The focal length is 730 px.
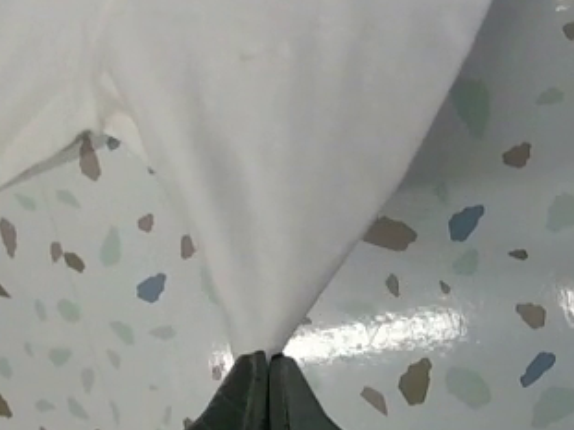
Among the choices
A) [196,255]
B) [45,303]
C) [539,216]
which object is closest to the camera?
[539,216]

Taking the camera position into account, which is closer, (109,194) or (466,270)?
(466,270)

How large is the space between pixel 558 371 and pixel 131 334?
7.58 inches

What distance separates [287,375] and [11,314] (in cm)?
29.7

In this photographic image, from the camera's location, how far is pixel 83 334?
0.358m

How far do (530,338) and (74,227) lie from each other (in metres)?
0.214

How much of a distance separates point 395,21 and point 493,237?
0.081 m

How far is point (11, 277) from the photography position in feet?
1.234

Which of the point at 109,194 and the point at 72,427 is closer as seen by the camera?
the point at 109,194

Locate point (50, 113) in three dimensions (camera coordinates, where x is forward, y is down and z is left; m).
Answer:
(0.345, -0.047, 0.111)

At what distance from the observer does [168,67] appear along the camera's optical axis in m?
0.279

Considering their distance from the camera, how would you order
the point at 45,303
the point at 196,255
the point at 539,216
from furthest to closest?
the point at 45,303, the point at 196,255, the point at 539,216

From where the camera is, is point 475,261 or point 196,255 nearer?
point 475,261

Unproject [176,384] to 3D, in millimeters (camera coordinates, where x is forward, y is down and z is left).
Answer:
(336, 80, 52)

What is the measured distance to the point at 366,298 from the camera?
28.3cm

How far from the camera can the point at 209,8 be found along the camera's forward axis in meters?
0.279

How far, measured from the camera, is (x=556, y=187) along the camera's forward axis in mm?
245

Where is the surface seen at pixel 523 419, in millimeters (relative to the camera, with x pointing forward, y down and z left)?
(261, 75, -86)

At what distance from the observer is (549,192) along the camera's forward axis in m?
0.246

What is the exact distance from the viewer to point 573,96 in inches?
9.42

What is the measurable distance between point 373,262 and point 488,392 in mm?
64

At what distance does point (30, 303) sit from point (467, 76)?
24.7 cm

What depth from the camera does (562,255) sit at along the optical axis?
247 mm
